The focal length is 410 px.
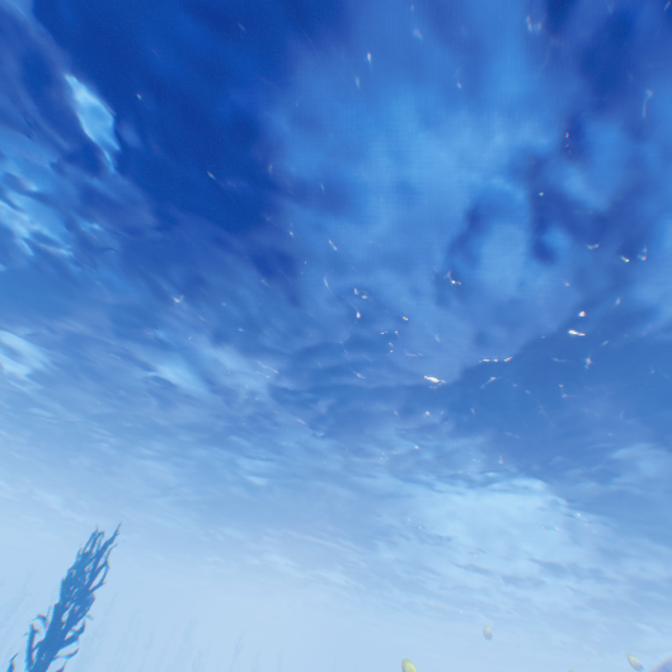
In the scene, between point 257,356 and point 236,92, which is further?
point 257,356

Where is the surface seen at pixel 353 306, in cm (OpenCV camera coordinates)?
(39, -66, 941)

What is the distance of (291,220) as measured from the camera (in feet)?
26.2

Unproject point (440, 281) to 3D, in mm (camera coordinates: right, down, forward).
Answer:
(2114, -1103, 8417)

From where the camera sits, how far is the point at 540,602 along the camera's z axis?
2590 cm

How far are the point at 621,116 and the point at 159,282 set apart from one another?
9495 mm

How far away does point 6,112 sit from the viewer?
737 cm

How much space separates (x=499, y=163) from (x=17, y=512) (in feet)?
174

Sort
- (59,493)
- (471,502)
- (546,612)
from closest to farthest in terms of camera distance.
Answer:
(471,502) < (546,612) < (59,493)

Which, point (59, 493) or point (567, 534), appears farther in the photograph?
point (59, 493)

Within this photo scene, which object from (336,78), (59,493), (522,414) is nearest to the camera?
(336,78)

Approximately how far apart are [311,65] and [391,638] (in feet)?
228

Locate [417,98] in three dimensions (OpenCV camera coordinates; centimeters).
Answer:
(117, -344, 604)

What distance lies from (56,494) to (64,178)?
1236 inches

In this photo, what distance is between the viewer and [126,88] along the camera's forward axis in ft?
21.9

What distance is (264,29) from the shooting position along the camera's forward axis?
575cm

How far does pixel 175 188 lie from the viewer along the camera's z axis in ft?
26.0

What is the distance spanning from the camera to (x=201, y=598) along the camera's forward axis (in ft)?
229

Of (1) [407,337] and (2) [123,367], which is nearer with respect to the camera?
(1) [407,337]

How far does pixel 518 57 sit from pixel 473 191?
188cm

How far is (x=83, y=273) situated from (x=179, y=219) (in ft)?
12.6

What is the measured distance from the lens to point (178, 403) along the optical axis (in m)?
14.8

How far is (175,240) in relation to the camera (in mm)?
8916
